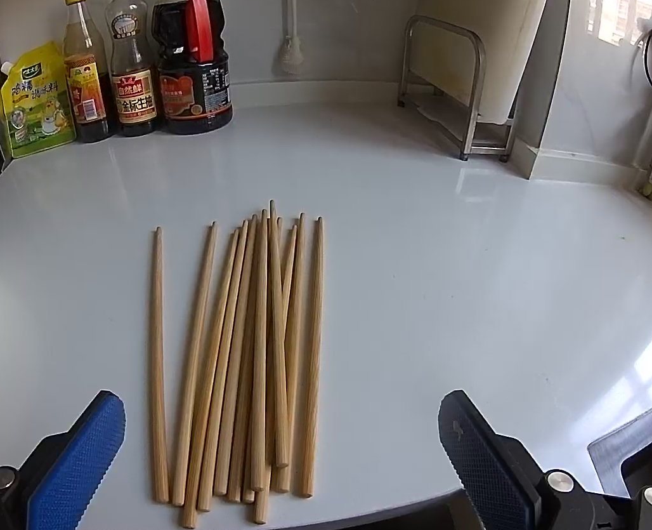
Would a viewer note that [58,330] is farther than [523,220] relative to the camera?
No

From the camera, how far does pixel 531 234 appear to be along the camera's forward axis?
0.365 metres

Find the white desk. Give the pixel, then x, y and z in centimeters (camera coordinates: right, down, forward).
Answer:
(470, 276), at (12.0, 0.8, 30.8)

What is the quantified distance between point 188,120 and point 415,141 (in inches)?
12.17

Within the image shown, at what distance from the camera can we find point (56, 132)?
48.4cm

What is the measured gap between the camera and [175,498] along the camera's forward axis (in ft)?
0.524

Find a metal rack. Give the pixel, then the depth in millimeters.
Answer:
(475, 103), 425 millimeters

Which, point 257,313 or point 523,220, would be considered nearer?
point 257,313

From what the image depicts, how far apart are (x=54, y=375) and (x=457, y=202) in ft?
1.303

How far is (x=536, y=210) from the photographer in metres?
0.405

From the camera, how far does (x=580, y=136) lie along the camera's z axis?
17.45 inches

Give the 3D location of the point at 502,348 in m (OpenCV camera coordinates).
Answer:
(0.126, 0.056, 0.253)

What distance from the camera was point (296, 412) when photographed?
208mm

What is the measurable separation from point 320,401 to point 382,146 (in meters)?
0.368

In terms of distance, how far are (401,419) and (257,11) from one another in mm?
574

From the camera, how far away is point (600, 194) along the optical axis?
471 millimetres

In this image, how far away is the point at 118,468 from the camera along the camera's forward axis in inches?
6.66

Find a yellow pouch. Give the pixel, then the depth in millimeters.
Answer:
(35, 104), 456 millimeters

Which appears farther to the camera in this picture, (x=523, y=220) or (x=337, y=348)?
(x=523, y=220)

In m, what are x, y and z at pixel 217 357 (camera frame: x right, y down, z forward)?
(-0.066, 0.056, 0.228)
